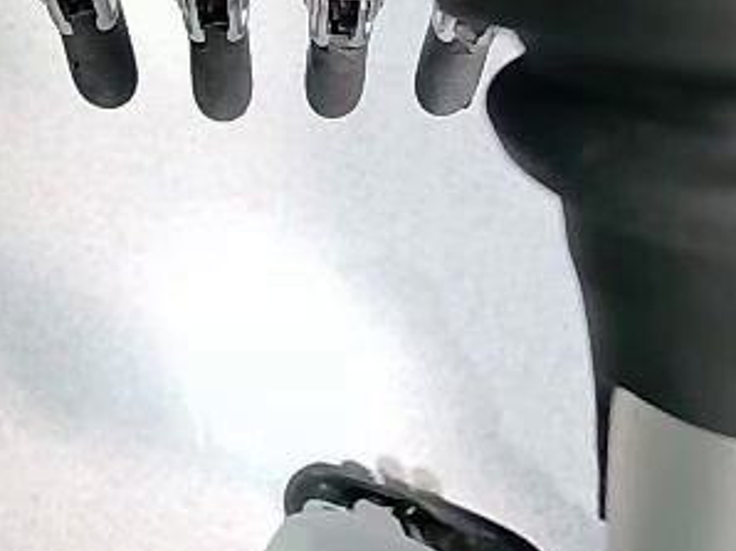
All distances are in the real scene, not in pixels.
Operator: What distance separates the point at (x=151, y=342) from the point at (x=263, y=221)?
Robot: 5 inches
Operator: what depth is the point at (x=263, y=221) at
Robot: 25 inches
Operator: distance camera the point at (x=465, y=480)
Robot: 23 inches
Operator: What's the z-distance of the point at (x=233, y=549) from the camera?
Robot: 23 inches
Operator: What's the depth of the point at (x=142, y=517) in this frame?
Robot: 23 inches
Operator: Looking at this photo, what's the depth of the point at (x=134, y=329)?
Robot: 24 inches
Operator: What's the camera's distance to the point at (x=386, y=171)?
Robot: 26 inches
